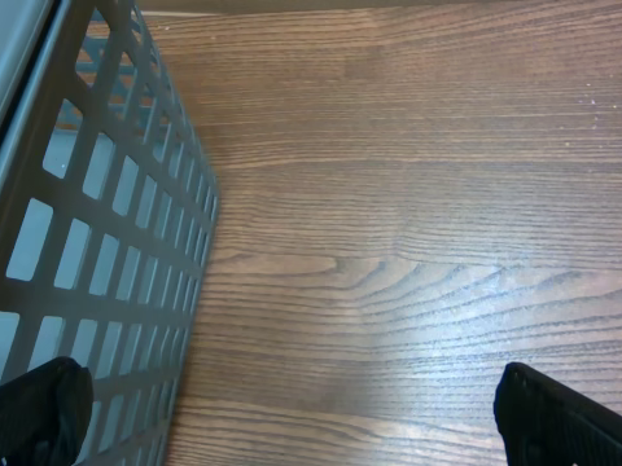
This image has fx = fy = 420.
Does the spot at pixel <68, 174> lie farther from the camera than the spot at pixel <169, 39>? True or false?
False

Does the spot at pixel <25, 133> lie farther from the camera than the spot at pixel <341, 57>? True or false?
False

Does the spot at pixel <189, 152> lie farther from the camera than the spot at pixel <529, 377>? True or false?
True

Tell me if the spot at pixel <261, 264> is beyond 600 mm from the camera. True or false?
False

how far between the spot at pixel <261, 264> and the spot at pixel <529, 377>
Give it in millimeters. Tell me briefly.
About 287 mm apart.

